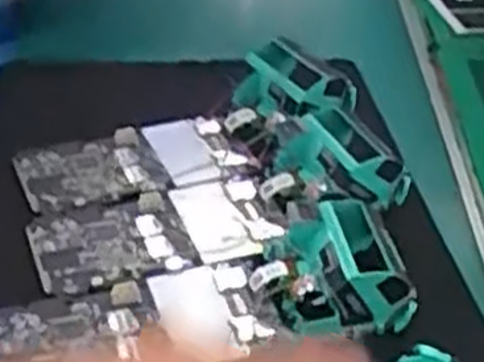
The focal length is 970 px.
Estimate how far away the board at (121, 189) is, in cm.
58.8
